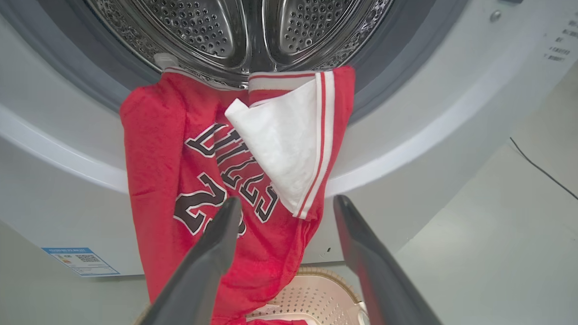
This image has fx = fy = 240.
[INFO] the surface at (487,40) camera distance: 211mm
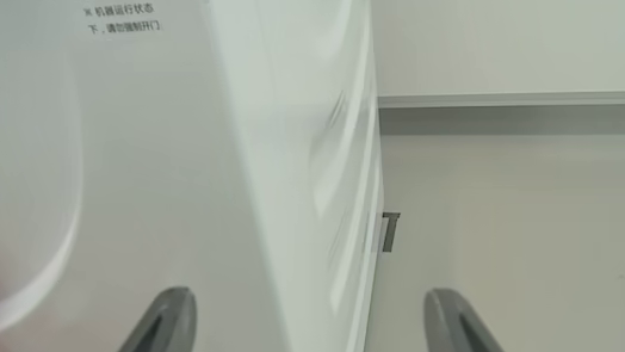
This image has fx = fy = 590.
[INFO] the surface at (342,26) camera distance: 540mm
